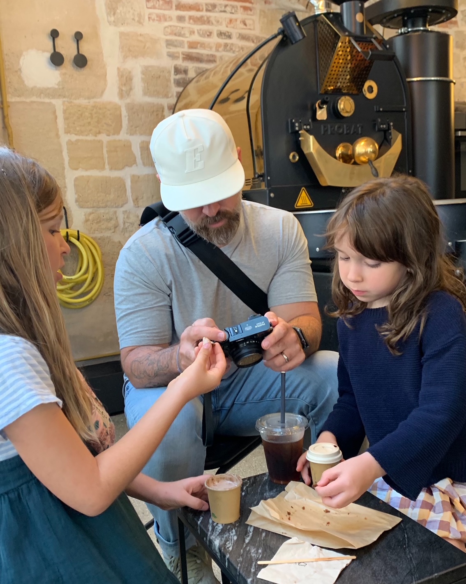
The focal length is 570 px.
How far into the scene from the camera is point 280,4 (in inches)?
140

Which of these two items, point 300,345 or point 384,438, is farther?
point 300,345

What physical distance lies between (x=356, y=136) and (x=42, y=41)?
1.71 meters

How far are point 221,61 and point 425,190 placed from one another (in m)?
2.39

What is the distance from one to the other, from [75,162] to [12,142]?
1.11 ft

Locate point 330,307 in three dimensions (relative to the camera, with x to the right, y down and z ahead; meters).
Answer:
(0.40, 0.07, 2.34)

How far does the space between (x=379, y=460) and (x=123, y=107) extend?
2.68m

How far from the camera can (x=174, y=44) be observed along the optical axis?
329 centimetres

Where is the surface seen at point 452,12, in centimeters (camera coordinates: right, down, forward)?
(118, -150, 304)

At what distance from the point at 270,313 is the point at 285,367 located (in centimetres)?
15

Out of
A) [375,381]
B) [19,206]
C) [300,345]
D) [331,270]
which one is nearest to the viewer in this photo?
[19,206]

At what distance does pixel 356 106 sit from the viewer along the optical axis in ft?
8.86

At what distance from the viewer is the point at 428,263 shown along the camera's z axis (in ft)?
4.14

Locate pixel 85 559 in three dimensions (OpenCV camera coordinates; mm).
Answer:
(-247, 447, 947)

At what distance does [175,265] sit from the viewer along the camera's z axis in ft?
5.69

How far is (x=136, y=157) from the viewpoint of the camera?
3.29 m

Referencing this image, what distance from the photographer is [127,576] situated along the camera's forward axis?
1.01m

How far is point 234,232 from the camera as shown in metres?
1.78

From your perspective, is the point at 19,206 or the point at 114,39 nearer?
the point at 19,206

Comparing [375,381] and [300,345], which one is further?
[300,345]

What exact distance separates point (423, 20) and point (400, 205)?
2.28 metres

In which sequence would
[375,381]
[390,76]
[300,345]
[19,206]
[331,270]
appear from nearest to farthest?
[19,206], [375,381], [300,345], [331,270], [390,76]

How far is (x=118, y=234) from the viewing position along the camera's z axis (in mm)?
3289
